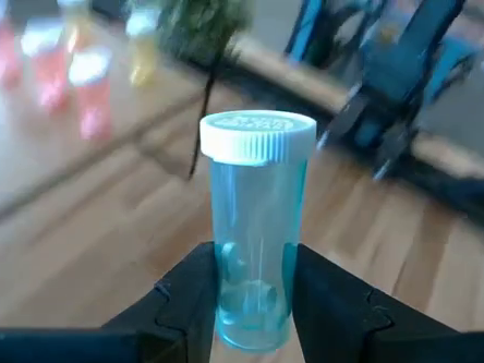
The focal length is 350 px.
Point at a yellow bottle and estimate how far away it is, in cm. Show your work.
Pixel: (142, 23)
Endpoints: (129, 46), (157, 47)
Span in pixels = √((157 - 129)² + (47 - 46)²) = 28 px
True span ≈ 2.6 cm
Depth = focal length × true span / span in pixels = 350 × 2.6 / 28 = 32.5 cm
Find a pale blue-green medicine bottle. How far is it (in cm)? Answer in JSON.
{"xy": [258, 142], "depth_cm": 7.6}
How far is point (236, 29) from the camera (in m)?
0.53
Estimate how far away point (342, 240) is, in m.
0.46
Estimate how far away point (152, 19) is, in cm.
33.3
